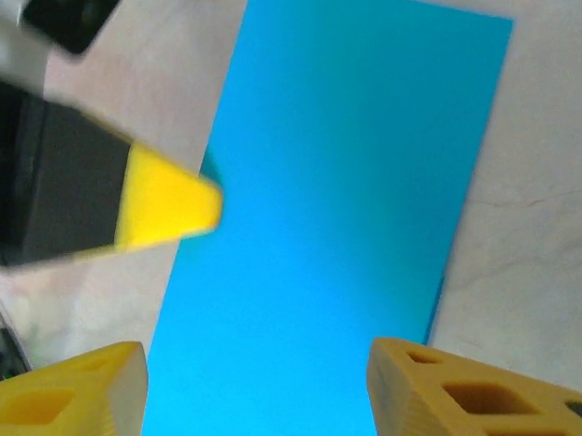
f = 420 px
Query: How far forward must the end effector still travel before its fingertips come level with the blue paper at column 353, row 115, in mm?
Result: Around 88 mm to go.
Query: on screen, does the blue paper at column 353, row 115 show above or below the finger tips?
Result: The blue paper at column 353, row 115 appears above the finger tips in the picture.
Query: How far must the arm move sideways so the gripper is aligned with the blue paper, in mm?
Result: Just about 37 mm right.
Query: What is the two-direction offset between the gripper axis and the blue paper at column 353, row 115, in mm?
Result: Move the gripper 37 mm right and 32 mm up.
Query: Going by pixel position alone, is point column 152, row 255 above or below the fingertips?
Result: In the frame, point column 152, row 255 is above the fingertips.
